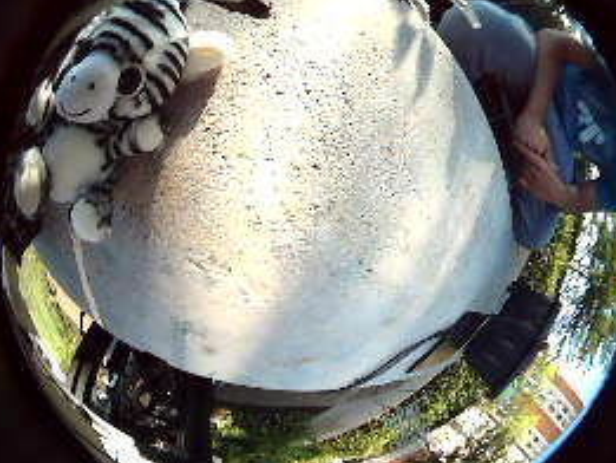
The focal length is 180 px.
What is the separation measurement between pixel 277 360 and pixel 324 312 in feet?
0.364

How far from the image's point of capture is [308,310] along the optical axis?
18.6 centimetres

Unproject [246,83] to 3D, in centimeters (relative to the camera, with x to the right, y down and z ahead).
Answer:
(-4.6, -10.3, 9.7)

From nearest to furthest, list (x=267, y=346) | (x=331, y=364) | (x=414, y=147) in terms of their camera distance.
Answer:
(x=414, y=147)
(x=267, y=346)
(x=331, y=364)

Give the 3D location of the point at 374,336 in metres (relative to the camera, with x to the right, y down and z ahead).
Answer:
(0.100, 0.166, 0.243)

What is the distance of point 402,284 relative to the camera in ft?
0.686

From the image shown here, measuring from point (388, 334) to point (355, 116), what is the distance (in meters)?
0.308

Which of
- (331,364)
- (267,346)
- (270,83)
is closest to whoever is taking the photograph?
(270,83)

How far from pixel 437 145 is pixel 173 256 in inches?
11.21

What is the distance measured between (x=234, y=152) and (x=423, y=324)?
1.303 ft

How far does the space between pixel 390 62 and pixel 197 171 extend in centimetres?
19.4

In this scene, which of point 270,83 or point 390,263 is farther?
point 390,263

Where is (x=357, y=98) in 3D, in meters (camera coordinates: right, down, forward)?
(0.040, -0.109, 0.117)

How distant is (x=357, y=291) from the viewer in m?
0.192

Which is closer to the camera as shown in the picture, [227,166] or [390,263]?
[227,166]

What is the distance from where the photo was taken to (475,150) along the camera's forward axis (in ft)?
0.554

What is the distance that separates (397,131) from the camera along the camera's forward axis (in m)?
0.135

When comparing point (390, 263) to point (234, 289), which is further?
point (390, 263)

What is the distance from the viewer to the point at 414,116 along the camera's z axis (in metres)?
0.133

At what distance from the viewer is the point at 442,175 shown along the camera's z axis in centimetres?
16.6

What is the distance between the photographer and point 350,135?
12.8 cm

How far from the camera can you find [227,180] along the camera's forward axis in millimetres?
120

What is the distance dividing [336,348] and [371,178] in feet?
0.772
